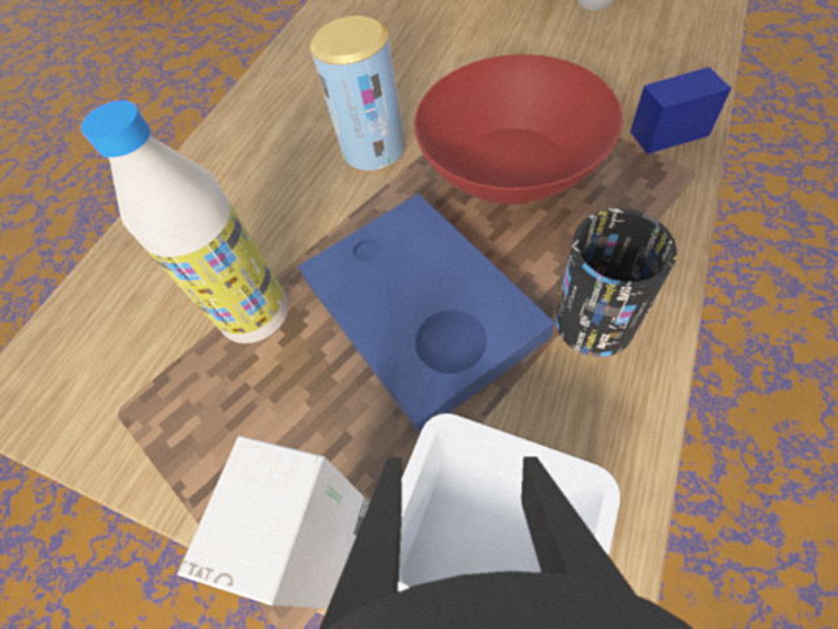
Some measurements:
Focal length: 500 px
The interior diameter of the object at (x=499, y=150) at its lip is 17.3cm.
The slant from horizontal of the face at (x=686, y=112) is 90°.
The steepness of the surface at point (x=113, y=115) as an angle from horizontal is 0°.
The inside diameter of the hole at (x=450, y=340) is 5.3cm.
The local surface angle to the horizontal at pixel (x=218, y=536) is 0°.
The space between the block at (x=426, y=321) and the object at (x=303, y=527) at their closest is 6.2cm.
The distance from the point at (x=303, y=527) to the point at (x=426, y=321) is 21.8cm.
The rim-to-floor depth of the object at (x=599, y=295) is 8.8cm.
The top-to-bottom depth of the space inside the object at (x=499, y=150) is 5.4cm.
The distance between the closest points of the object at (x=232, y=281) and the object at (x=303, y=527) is 15.5cm.
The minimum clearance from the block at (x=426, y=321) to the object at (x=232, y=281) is 2.0cm.
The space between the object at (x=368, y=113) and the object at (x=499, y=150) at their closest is 2.2cm.
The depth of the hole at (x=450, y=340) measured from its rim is 1.4cm.
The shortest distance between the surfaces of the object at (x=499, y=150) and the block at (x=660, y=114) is 3.6cm.
